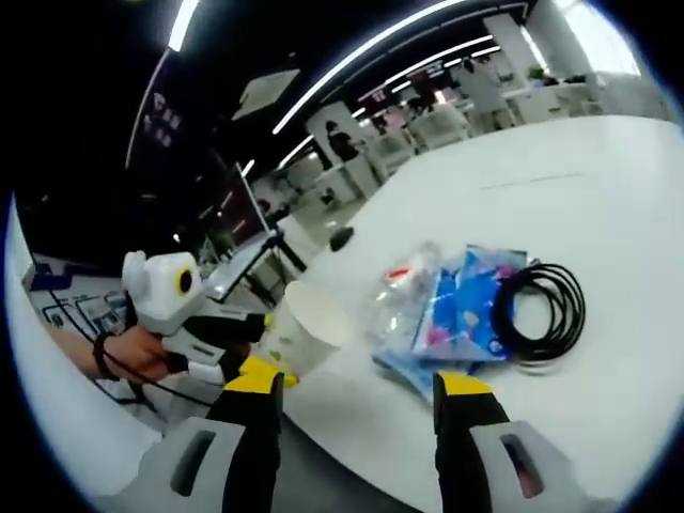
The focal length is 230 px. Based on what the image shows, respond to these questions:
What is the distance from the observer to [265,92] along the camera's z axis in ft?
7.840

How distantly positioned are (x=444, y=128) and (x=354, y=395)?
2.630m

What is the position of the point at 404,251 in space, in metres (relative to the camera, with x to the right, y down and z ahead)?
(0.103, -0.028, 0.441)

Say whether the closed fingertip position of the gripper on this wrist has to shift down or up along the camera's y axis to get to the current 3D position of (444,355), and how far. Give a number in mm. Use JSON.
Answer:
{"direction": "down", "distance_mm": 31}

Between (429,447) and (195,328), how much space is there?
26.4cm

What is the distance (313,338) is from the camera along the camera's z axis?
15.6 cm

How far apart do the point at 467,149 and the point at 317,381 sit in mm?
936

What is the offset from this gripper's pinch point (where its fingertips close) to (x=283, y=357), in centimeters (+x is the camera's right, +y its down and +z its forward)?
(-6.7, 1.9, 3.8)

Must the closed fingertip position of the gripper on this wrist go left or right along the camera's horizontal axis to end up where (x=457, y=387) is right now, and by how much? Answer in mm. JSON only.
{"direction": "right", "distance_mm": 28}

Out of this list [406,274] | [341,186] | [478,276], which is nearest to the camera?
[478,276]

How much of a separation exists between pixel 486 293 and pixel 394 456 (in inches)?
8.03

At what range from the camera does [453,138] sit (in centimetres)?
202.8

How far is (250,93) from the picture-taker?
7.109ft

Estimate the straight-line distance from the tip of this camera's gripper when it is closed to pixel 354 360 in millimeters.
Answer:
186

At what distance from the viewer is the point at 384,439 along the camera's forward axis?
0.180 meters

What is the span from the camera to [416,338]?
0.782ft

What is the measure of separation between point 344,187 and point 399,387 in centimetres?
394.9

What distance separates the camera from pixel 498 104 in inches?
64.87

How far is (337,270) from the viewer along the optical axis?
1.792 feet

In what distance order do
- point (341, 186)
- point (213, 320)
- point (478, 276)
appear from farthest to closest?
point (341, 186), point (478, 276), point (213, 320)

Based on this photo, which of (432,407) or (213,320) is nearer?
(432,407)

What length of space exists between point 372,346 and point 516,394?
200mm

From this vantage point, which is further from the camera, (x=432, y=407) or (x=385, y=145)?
(x=385, y=145)

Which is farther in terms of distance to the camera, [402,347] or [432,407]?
[402,347]

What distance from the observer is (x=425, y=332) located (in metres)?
0.234

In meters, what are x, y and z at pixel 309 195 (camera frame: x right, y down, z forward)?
(-0.984, -1.612, 4.900)

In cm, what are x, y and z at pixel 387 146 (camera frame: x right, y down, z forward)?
(44.4, -152.3, 258.6)
